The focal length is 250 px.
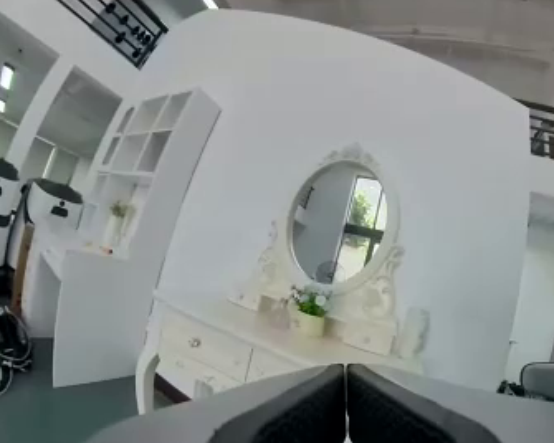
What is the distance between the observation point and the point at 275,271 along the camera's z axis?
1.147 meters

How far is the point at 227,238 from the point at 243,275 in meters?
0.238

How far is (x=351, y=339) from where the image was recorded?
31.21 inches

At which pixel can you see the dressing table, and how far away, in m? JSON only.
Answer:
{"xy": [242, 346], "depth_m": 0.697}

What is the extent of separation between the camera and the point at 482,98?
0.913m

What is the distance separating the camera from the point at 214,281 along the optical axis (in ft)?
4.482

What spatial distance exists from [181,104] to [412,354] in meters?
1.935

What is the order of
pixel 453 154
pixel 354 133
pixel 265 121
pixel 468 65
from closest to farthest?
pixel 453 154 < pixel 354 133 < pixel 265 121 < pixel 468 65

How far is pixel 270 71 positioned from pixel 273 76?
75mm

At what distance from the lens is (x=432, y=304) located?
2.578 ft

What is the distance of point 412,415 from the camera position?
0.053 meters

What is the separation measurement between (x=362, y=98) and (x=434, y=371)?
135.4 cm

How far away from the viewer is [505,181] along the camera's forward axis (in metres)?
0.769

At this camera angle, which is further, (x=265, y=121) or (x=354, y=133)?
(x=265, y=121)

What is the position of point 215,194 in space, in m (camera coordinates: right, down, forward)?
(-0.368, -0.164, 1.544)

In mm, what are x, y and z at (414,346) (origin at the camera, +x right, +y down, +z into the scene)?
(457, 438, 707)

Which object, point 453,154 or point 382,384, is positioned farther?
point 453,154

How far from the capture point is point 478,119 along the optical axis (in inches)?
35.18
